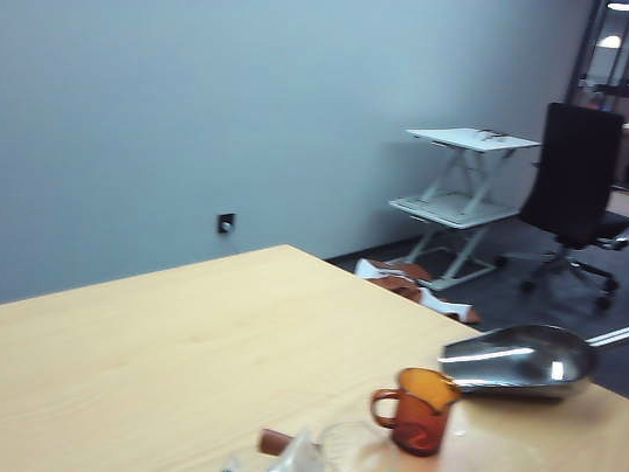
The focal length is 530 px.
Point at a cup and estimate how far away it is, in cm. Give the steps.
Pixel: (426, 394)
Opposite edges: (396, 443), (425, 369)
Size in pixels = sqrt((425 - 396)**2 + (443 - 369)**2) = 79 px
Real size ~ 7.3 cm
Distance from the camera = focal length * real size / size in pixels = 530 * 7.3 / 79 = 49.0 cm
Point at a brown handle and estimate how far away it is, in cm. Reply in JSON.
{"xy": [382, 394], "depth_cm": 48.3}
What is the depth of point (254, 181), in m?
2.289
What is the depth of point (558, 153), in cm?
268.3
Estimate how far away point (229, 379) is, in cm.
55.8
